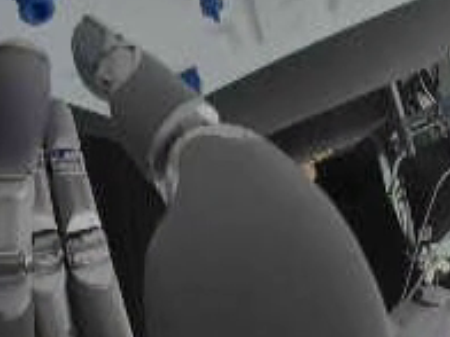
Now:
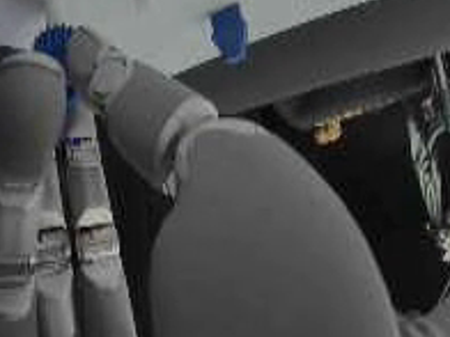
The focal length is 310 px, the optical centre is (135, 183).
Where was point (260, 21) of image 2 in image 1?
[214, 76]
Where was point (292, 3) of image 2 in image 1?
[233, 64]
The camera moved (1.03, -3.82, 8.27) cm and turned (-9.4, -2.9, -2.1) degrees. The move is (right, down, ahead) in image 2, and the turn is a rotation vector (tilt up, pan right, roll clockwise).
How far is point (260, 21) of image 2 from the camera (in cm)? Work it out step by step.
Match in image 1: (214, 76)
Lens distortion: too large to triangulate
Estimated depth ~ 18.7 cm
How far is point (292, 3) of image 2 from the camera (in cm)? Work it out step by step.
Match in image 1: (233, 64)
Lens distortion: too large to triangulate
Estimated depth ~ 16.5 cm
